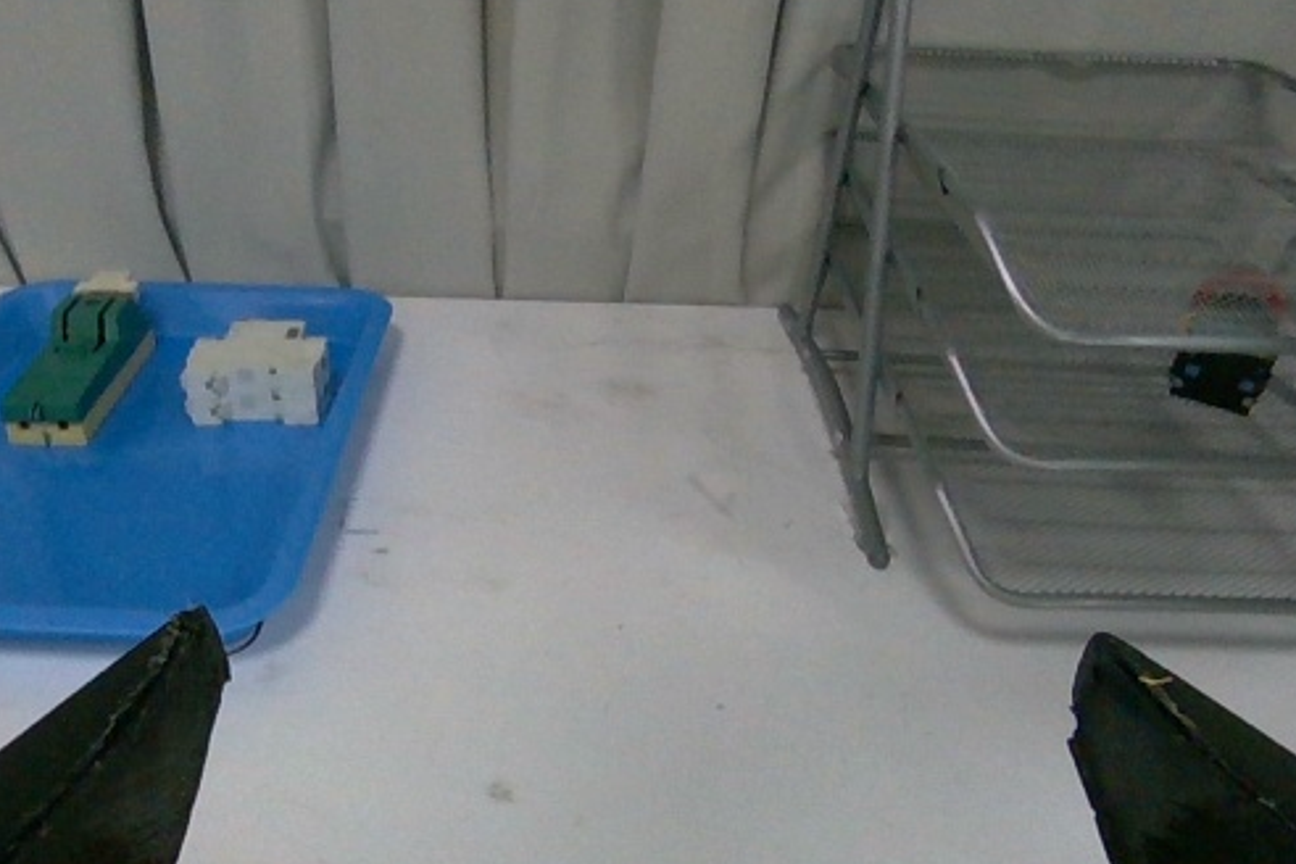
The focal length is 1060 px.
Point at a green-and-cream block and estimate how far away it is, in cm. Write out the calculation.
Pixel: (72, 362)
Edge pixels: (43, 346), (125, 393)
Apparent size = sqrt((125 - 43)^2 + (393 - 346)^2) = 95 px
Real size: about 5.7 cm
Depth = focal length * real size / apparent size = 1060 * 5.7 / 95 = 63.6 cm
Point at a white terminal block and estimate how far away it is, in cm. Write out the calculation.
Pixel: (256, 378)
Edge pixels: (183, 372), (327, 372)
Apparent size = 327 - 183 = 144 px
Real size: about 8.2 cm
Depth = focal length * real size / apparent size = 1060 * 8.2 / 144 = 60.4 cm
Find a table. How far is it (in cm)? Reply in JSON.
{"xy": [594, 625], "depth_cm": 48.0}
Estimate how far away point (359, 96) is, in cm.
66.8
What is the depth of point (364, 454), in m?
0.60
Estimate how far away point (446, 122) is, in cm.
68.1
